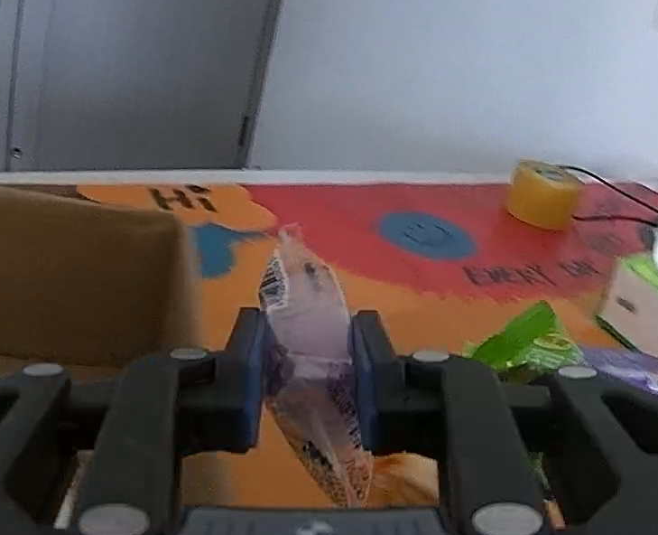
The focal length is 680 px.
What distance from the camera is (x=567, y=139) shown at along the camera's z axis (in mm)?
1147

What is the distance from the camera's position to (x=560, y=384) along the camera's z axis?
101 millimetres

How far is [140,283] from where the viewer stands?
0.33 meters

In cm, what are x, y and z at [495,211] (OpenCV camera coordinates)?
(18.0, -5.9, 71.5)

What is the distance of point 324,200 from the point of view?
0.64 m

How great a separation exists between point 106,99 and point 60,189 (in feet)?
5.06

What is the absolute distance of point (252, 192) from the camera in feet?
2.00

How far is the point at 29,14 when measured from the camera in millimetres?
1670

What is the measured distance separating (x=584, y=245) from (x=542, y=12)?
2.205ft

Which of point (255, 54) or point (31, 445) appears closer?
point (31, 445)

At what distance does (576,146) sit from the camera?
1134mm

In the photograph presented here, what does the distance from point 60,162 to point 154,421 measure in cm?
207.3

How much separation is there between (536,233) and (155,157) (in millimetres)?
1673

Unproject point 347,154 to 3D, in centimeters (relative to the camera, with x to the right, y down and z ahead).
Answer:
(4.8, -29.8, 176.1)

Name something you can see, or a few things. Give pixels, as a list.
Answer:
- clear purple-printed packet (310, 330)

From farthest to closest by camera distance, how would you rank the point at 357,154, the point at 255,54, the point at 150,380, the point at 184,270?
the point at 255,54 → the point at 357,154 → the point at 184,270 → the point at 150,380

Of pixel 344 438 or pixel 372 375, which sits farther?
pixel 344 438

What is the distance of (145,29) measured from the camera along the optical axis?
6.151 ft
